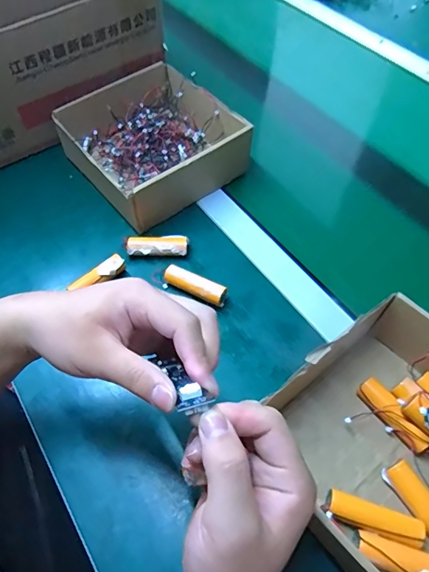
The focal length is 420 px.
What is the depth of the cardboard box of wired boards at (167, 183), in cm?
56.5
